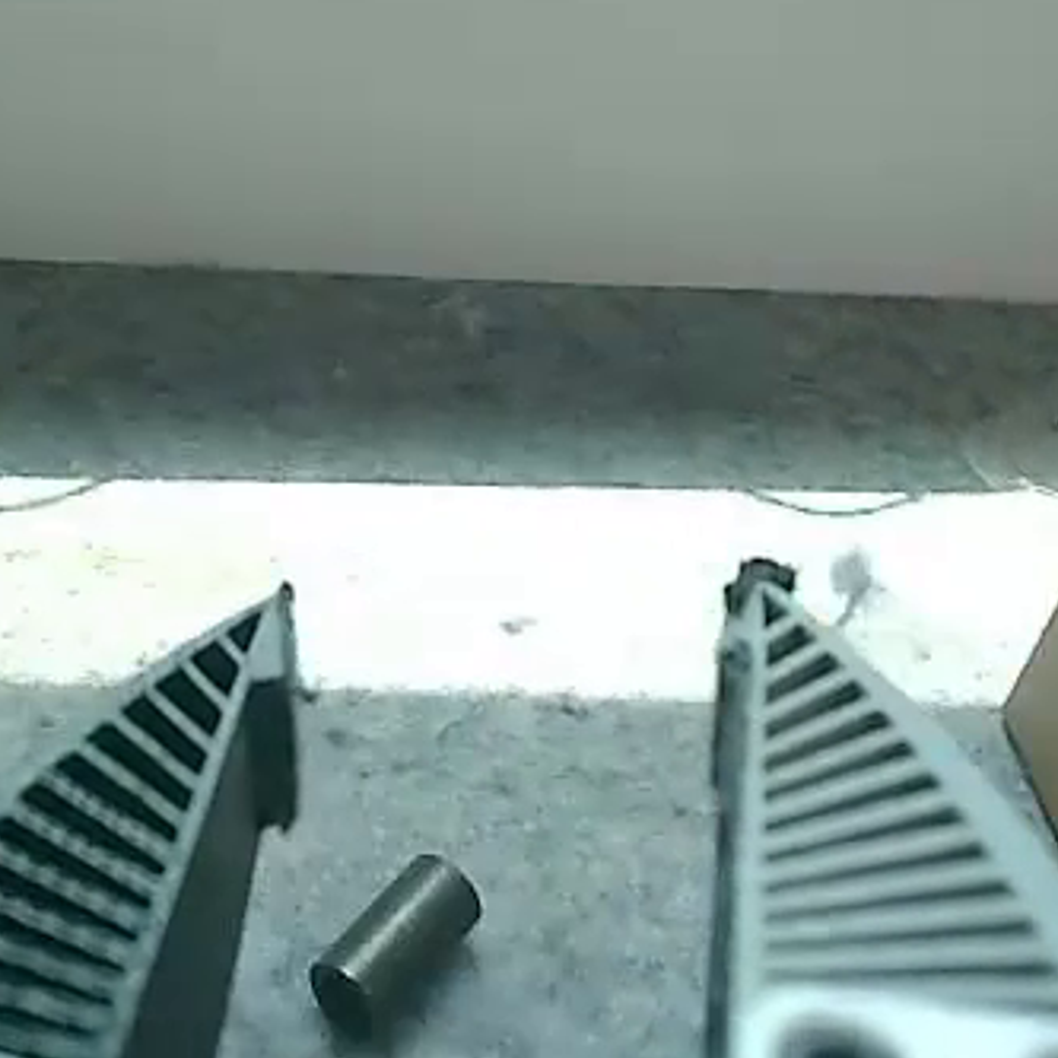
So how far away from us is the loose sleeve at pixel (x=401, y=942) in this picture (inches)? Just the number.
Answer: 10.8
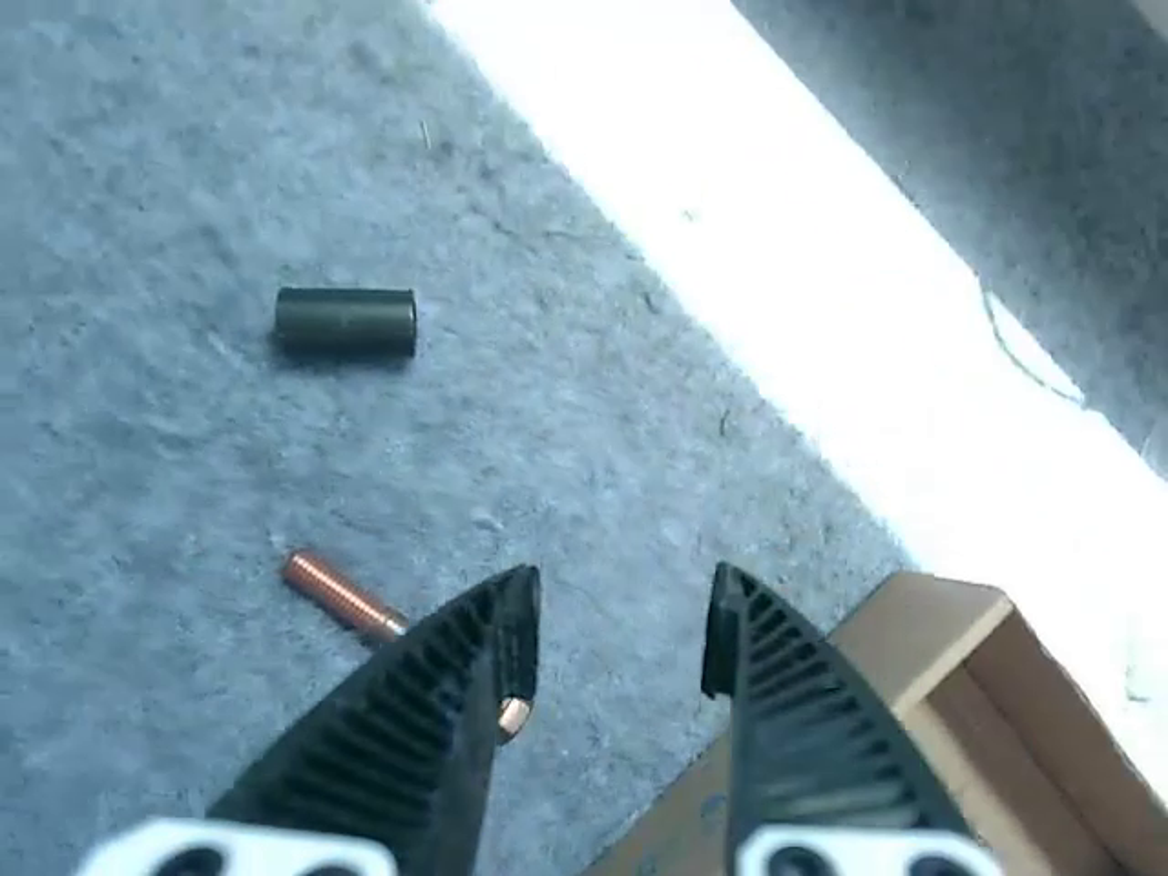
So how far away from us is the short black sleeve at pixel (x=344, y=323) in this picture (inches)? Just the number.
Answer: 8.4
